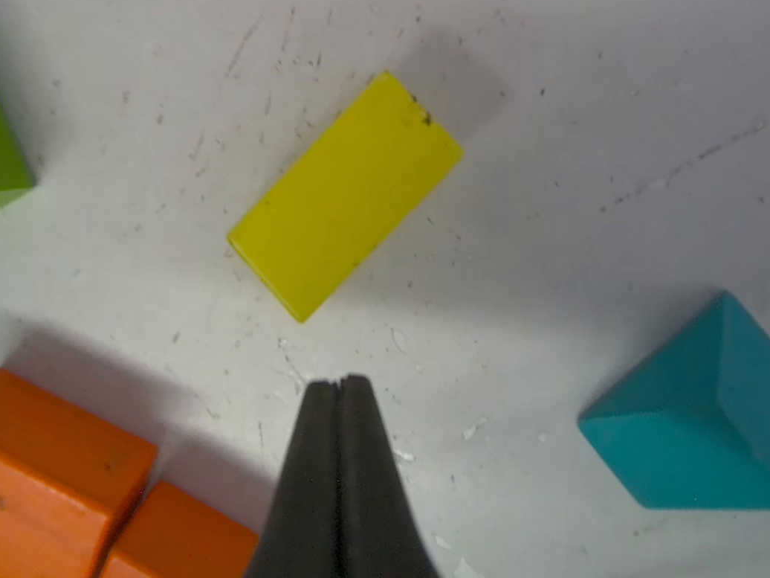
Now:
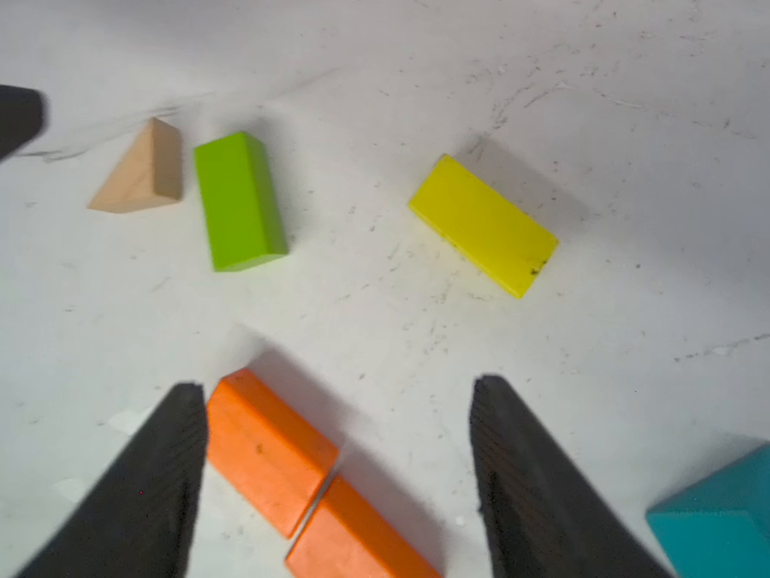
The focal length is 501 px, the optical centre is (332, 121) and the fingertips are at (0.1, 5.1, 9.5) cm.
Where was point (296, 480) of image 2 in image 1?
[67, 533]
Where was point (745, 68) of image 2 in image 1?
out of view
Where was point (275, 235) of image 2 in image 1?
[6, 162]
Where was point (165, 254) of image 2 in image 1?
out of view
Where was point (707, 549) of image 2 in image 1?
[652, 459]
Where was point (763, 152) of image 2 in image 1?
out of view
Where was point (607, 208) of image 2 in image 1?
[494, 17]
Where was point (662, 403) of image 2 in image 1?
[589, 272]
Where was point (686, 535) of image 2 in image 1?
[625, 444]
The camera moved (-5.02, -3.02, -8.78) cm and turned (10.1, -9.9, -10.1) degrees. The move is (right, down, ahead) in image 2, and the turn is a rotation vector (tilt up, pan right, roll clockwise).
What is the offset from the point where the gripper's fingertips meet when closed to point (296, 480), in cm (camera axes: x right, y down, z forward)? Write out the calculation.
Same point in image 1: (67, 533)
Lens distortion: small
With the camera's turn undone = (67, 533) rotated by (-10.1, 9.9, 10.1) degrees = (58, 603)
Parallax in x = 58 - 296 = -238 px
Pixels from centre = 58 - 332 = -274 px
Depth = (focal length * move right - pixels from centre * move ahead) / parallax = (501 * (-5.02) - (-274) * (-8.78)) / (-238) = (-2515.02 - 2405.72) / (-238) = -4920.74 / (-238) = 20.7 cm
Right of the camera: about -1.5 cm
Down from the camera: about 13.9 cm
Offset = (right, down, depth) - fingertips = (-1.5, 13.9, 20.7) - (0.1, 5.1, 9.5) = (-1.6, 8.8, 11.2) cm
If I closed now, would that point be between the fingertips? no
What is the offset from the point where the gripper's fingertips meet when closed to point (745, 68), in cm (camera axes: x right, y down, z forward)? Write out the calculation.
Same point in image 1: out of view, so can't triangulate
Depth: about 23.9 cm
Right of the camera: about 19.7 cm
Down from the camera: about -2.3 cm
Offset = (right, down, depth) - fingertips = (19.7, -2.3, 23.9) - (0.1, 5.1, 9.5) = (19.6, -7.4, 14.4) cm
If I closed now, would that point be between the fingertips? no
